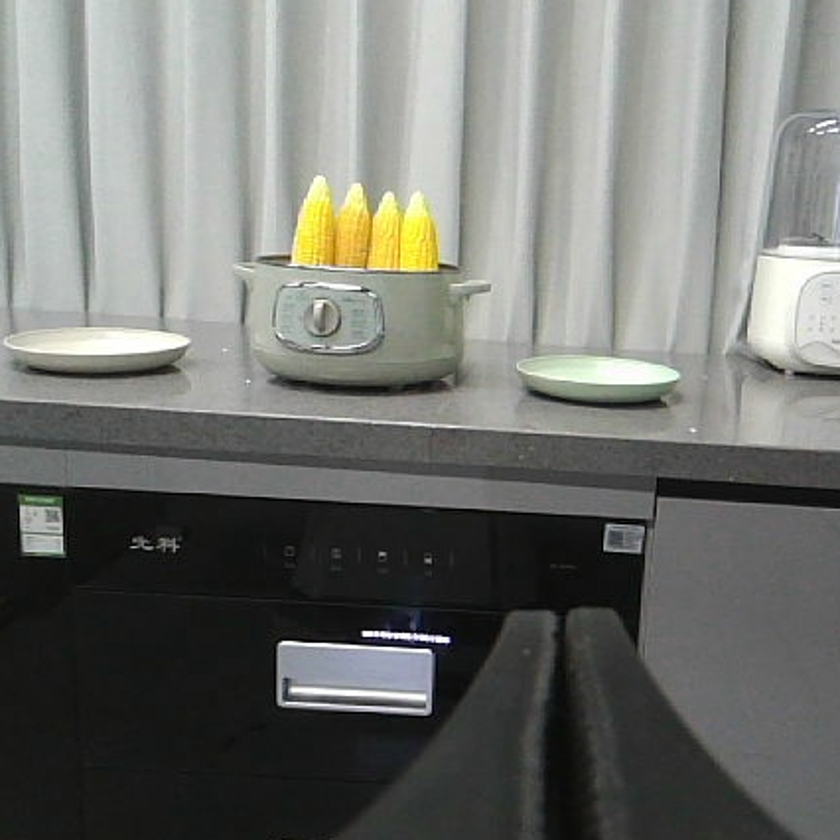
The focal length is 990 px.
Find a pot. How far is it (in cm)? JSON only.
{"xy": [326, 322], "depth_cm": 103.9}
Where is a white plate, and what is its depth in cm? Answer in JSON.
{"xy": [50, 350], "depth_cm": 116.0}
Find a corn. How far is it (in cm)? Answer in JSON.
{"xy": [314, 231], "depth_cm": 116.8}
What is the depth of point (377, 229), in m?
1.215
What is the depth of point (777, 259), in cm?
140.2
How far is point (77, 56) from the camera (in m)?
1.514
